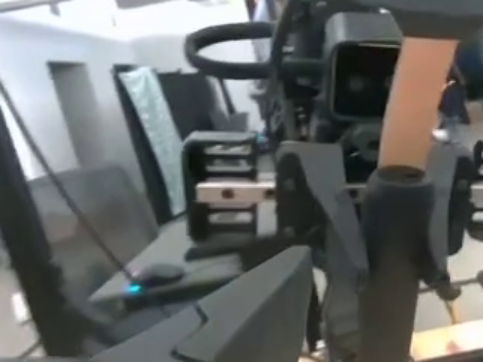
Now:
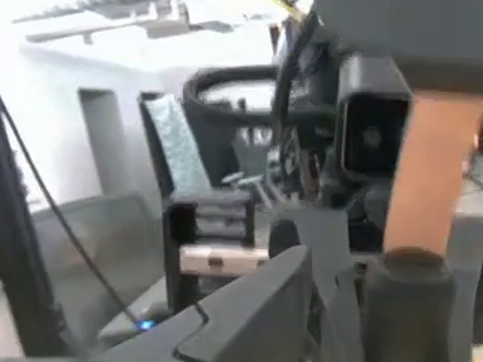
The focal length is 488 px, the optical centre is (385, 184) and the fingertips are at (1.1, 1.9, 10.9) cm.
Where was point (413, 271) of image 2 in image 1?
[402, 180]
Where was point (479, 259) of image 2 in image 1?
[449, 178]
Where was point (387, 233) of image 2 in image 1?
[380, 155]
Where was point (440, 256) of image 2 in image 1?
[422, 170]
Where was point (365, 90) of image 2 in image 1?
[351, 40]
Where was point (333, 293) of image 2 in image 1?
[335, 207]
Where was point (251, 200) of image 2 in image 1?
[252, 142]
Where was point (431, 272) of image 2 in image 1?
[415, 181]
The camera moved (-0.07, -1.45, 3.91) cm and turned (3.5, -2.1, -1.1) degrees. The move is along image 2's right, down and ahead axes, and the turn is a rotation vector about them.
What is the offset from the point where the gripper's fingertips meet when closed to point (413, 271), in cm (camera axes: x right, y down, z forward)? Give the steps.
In image 1: (402, 180)
Lens distortion: small
Corrected for the turn = (402, 180) rotated by (-3.5, 2.1, 1.1) degrees = (420, 210)
Disparity in y = 210 − 271 = -61 px
Pixels from centre = 210 − 184 = 26 px
Depth = (focal length × move down − pixels from centre × move ahead) ÷ disparity = (488 × (-1.45) − 26 × 3.91) ÷ (-61) = (-707.6 − 101.66) ÷ (-61) = -809.26 ÷ (-61) = 13.3 cm
Right of the camera = (x − centre x) × depth ÷ focal length = (413 − 385) × 13.3 ÷ 488 = 0.8 cm
Down from the camera = (y − centre y) × depth ÷ focal length = (271 − 184) × 13.3 ÷ 488 = 2.4 cm
Offset = (right, down, depth) − fingertips = (0.8, 2.4, 13.3) − (1.1, 1.9, 10.9) = (-0.3, 0.5, 2.4) cm
Would closing now pinch that exact spot? no
